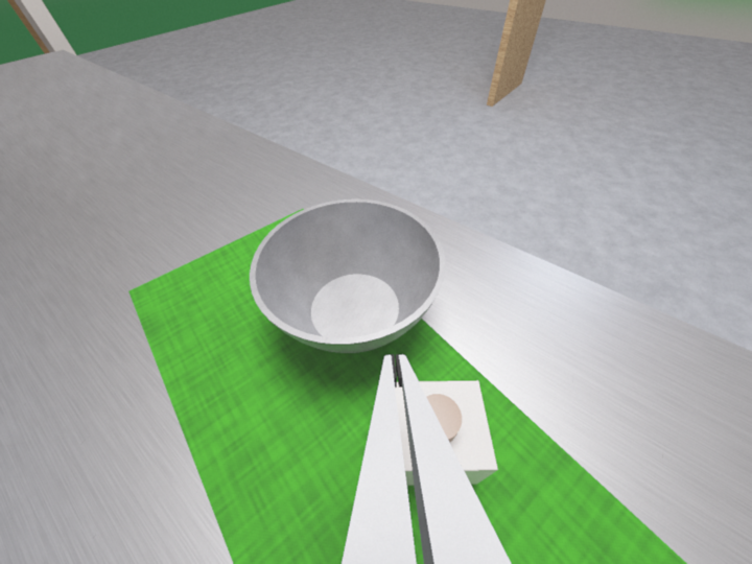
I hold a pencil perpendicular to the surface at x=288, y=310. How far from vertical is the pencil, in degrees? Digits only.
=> 64
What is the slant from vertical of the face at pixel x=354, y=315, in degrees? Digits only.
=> 90
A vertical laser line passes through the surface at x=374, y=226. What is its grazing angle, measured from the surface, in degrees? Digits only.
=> 21
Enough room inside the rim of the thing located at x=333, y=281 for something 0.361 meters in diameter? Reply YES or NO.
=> NO.
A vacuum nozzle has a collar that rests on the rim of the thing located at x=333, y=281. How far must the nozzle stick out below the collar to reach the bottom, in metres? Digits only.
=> 0.078
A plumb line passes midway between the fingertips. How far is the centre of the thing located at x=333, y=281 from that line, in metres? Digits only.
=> 0.129
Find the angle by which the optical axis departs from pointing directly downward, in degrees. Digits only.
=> 39
